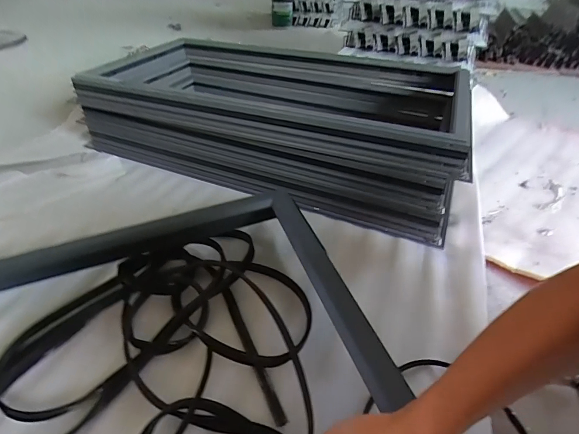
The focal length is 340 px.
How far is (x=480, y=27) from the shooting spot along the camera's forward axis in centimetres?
115.2

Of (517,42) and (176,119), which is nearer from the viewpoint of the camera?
(176,119)

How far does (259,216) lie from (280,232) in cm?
6.3

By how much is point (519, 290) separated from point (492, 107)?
2.773ft

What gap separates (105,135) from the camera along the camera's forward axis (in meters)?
1.096

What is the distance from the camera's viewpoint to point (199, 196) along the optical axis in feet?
3.308

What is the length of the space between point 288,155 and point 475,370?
640 millimetres

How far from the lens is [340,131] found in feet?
2.554

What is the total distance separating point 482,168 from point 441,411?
910 mm

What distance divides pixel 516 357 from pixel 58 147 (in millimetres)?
1367

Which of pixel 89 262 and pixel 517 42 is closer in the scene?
pixel 89 262

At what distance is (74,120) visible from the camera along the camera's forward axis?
1102 mm

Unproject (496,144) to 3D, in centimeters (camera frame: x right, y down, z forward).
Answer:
(68.3, -24.1, 113.7)

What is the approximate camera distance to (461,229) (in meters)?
0.784

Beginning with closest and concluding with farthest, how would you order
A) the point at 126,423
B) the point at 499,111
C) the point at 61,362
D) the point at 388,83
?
1. the point at 126,423
2. the point at 61,362
3. the point at 388,83
4. the point at 499,111

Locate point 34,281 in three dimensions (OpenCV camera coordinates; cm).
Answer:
(-46.4, 11.7, 62.6)

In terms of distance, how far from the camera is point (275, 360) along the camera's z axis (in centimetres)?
54.2

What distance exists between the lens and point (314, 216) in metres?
0.873

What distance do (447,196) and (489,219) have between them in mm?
188

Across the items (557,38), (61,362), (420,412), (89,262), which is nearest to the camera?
(420,412)

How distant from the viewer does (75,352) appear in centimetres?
55.6

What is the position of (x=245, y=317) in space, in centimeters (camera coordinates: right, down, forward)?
(-7.9, 18.1, 62.0)

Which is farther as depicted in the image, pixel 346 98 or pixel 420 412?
pixel 346 98
